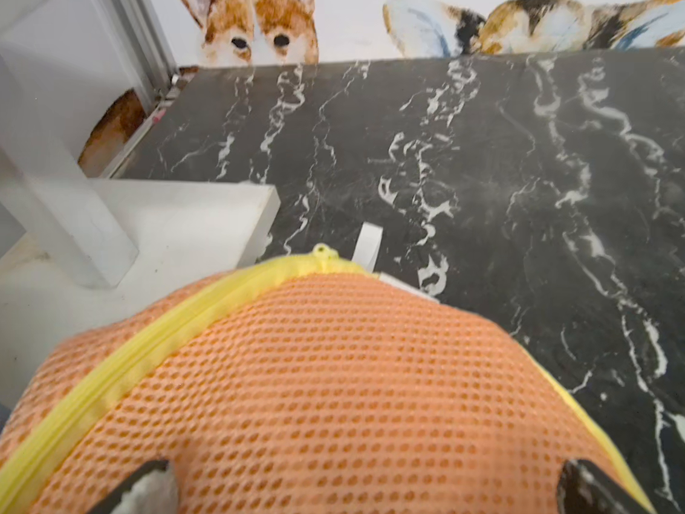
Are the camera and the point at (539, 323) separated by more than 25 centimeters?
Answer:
no
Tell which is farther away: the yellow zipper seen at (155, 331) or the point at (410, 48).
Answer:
The point at (410, 48), I'd say.
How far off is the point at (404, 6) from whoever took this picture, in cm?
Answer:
I'd estimate 38.9 centimeters.
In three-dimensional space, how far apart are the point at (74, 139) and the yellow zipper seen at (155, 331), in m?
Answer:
I get 0.311 meters.
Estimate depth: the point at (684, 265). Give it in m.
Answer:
I'd estimate 0.198 meters.
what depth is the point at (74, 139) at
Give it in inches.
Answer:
About 14.2 inches.
